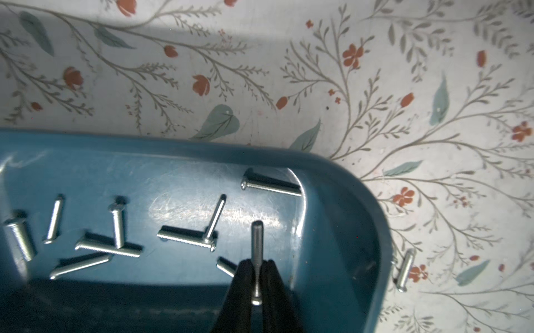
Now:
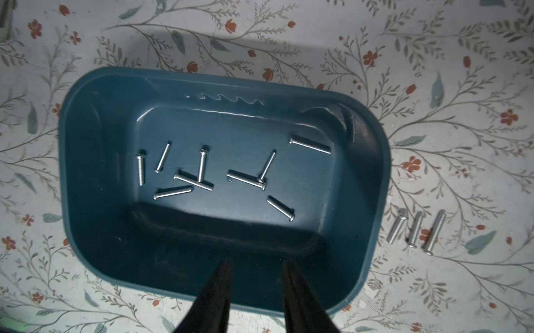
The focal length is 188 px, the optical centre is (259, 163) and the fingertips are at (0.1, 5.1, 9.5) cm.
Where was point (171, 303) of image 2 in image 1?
out of view
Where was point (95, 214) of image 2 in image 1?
out of view
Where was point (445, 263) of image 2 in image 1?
[434, 298]
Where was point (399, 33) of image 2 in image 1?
[394, 16]
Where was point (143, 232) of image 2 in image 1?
[47, 321]
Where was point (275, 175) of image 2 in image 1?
[228, 227]
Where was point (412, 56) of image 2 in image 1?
[411, 52]
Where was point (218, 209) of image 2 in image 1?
[155, 276]
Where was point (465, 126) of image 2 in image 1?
[470, 146]
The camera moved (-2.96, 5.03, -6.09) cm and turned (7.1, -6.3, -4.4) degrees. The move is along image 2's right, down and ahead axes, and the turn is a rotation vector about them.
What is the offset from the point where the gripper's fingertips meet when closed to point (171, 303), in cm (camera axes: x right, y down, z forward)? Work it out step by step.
Same point in image 1: out of view, so can't triangulate
Estimated depth ≈ 23.8 cm
Right of the camera ≈ -11.1 cm
Down from the camera ≈ 16.7 cm
Offset = (right, down, depth) - fingertips = (-11.1, 16.7, 23.8) - (0.1, 5.1, 9.5) = (-11.2, 11.6, 14.3) cm
If I closed now, would that point be between the fingertips? no
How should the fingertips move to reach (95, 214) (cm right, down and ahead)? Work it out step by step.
Same point in image 1: out of view, so can't triangulate
Estimated depth ≈ 17.7 cm
Right of the camera ≈ -15.5 cm
Down from the camera ≈ 4.6 cm
Offset = (right, down, depth) - fingertips = (-15.5, 4.6, 17.7) - (0.1, 5.1, 9.5) = (-15.6, -0.5, 8.2) cm
If I closed now, would that point be between the fingertips? no
